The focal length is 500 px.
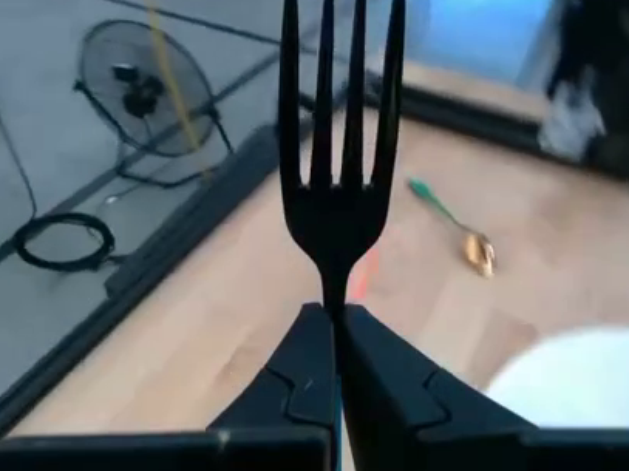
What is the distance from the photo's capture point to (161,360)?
1.479 feet

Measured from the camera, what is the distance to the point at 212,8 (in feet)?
11.20

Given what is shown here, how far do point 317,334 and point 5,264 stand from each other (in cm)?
206.9

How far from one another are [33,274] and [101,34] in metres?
0.91

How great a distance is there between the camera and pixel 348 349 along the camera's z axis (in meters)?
0.09

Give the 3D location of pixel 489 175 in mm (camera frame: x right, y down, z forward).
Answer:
(222, -77, 654)

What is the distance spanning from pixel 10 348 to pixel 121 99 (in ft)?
3.21

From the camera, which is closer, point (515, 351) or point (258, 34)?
point (515, 351)

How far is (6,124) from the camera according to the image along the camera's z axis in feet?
7.83

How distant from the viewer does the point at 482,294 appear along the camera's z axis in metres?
0.52

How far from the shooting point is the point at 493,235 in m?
0.58

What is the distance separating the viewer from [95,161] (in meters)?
2.17

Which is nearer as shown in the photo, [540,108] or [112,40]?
[540,108]

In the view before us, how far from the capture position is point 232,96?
2.61m

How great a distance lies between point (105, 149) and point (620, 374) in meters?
2.23

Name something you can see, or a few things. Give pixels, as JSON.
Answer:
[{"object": "fork", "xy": [336, 224]}]

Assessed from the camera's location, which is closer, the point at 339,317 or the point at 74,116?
the point at 339,317

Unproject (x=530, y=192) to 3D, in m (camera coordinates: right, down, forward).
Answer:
(0.265, -0.053, 0.632)
